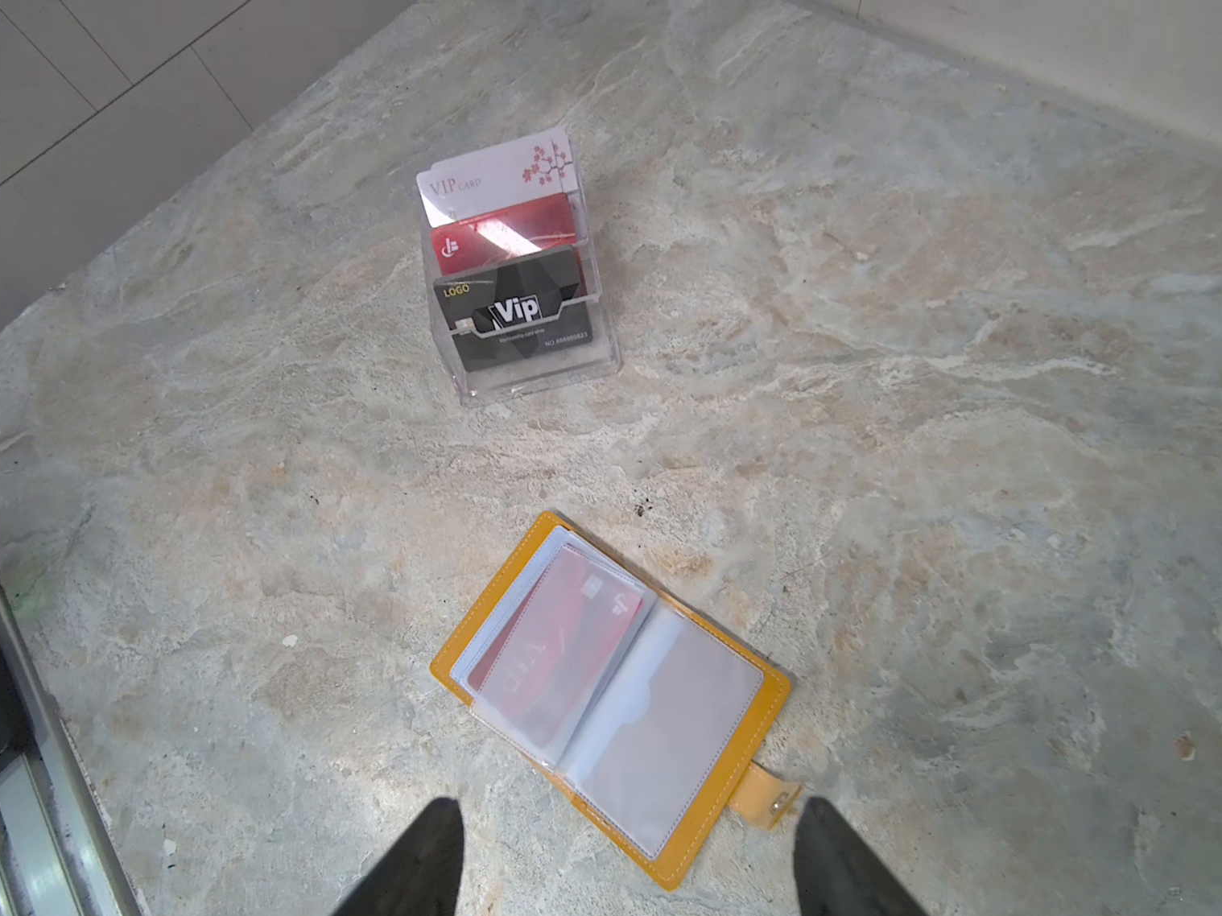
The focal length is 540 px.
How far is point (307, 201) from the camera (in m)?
0.454
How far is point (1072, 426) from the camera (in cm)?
28.9
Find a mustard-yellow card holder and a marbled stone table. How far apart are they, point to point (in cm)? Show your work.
Mustard-yellow card holder: pixel (775, 686), depth ~ 26.3 cm
Marbled stone table: pixel (960, 420), depth ~ 30.0 cm
Difference across the image ~ 17.0 cm
Depth difference = 30.0 - 26.3 = 3.7 cm
Distance = sqrt(difference across the image**2 + depth difference**2) = sqrt(17.0**2 + 3.7**2) = 17.4 cm
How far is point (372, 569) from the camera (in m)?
0.327
